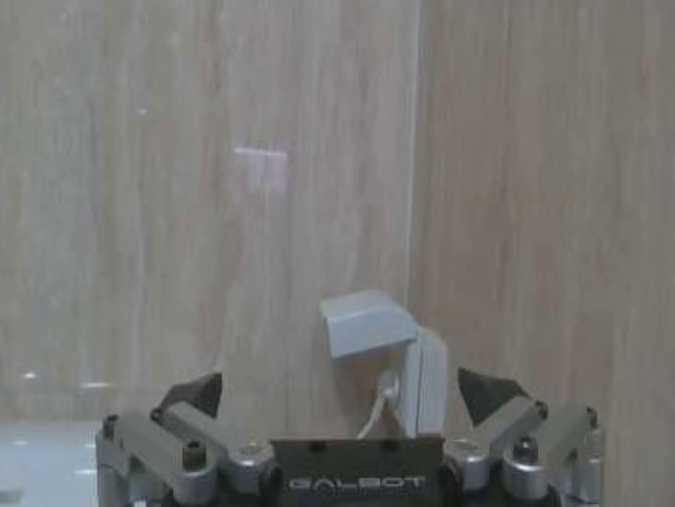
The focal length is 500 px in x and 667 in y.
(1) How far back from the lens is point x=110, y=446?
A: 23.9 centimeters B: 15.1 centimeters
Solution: B
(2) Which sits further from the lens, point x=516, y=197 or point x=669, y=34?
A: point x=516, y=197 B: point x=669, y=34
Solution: A
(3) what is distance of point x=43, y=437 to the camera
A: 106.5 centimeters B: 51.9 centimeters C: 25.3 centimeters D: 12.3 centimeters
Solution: B
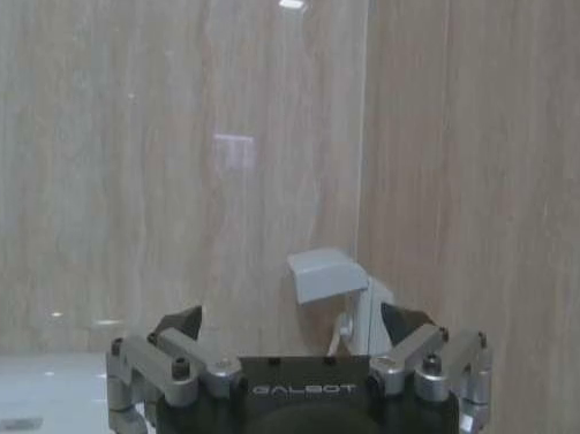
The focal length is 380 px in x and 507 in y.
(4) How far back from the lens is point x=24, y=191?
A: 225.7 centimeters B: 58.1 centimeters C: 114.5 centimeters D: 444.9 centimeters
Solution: B
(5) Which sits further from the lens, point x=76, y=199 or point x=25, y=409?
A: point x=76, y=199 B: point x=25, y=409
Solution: A
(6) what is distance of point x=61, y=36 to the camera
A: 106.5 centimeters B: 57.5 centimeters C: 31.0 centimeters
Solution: B
